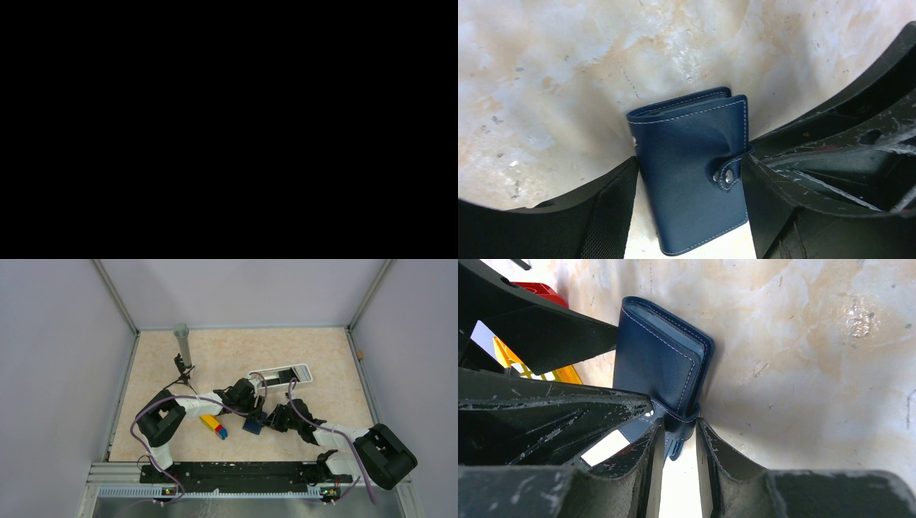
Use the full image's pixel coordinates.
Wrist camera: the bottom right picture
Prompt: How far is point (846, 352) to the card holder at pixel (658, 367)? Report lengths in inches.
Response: I get 4 inches.

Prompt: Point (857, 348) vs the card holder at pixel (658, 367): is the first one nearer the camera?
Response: Yes

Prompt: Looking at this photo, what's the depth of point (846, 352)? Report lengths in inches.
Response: I'd say 3 inches.

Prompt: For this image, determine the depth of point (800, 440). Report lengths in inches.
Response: Around 4 inches.

